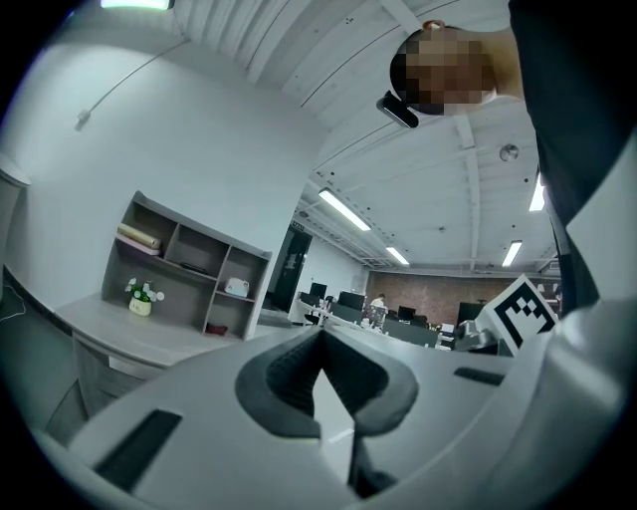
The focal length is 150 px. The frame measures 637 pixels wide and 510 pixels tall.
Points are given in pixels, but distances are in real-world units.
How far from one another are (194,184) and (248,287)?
0.730 m

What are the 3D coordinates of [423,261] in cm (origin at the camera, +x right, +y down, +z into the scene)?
(352.0, 22.4, 442.0)

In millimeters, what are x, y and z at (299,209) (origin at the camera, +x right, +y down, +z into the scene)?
(-420, -988, 3184)

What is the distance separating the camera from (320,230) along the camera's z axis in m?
4.451

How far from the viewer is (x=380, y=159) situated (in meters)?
1.671

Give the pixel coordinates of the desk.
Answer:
(111, 337)

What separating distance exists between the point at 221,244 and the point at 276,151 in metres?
0.851

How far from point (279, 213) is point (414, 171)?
72.72 inches

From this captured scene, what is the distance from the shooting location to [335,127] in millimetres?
1408

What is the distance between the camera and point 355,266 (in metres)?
5.534

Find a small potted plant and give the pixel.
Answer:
(140, 300)

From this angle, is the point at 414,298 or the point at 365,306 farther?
the point at 414,298

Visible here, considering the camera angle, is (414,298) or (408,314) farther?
(414,298)

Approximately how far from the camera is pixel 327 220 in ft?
11.583

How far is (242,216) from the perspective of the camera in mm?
925

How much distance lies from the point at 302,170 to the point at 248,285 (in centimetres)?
104.9

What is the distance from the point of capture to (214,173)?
79.0 cm

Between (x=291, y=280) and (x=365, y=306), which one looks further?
(x=291, y=280)

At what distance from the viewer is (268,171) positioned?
103.0cm
